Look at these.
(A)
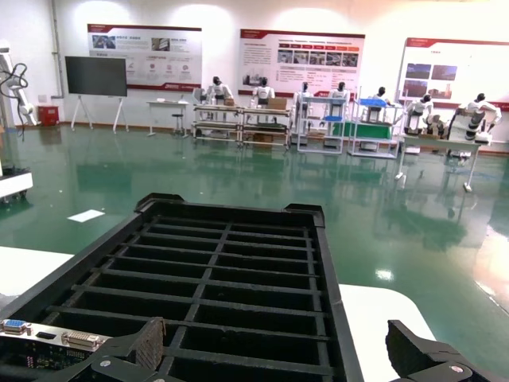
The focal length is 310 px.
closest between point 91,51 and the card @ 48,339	the card @ 48,339
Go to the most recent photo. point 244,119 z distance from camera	687 centimeters
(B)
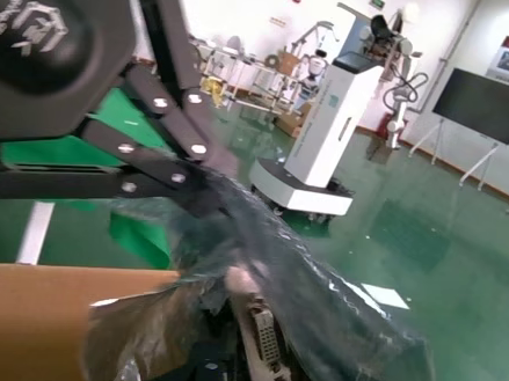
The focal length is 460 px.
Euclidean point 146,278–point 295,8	709 centimeters
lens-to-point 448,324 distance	264 centimeters
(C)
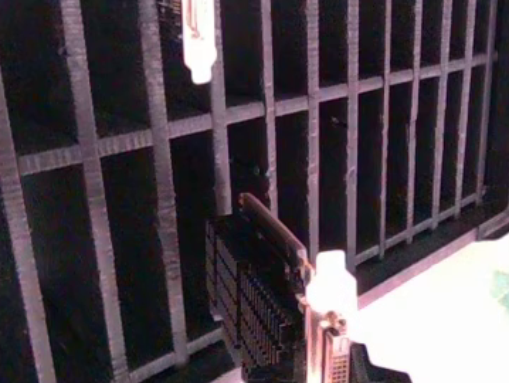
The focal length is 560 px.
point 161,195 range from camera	31 centimeters
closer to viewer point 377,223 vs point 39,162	point 39,162
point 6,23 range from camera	28 centimeters
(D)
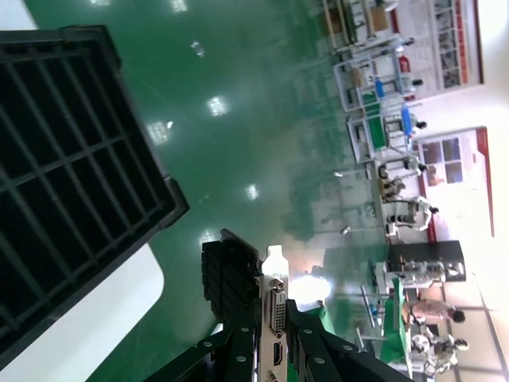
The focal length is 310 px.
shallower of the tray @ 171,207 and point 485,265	the tray @ 171,207
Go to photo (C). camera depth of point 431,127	47 centimeters
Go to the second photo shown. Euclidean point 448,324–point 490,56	663 centimeters
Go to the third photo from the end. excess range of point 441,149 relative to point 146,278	759 centimeters
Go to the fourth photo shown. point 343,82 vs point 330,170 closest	point 330,170
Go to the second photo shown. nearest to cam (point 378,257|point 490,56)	point 378,257
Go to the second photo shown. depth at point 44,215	133 centimeters
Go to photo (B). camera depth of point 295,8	684 centimeters
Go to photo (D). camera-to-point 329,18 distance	594 centimeters
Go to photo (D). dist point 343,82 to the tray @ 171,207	694 centimeters
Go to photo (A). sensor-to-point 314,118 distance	704 centimeters
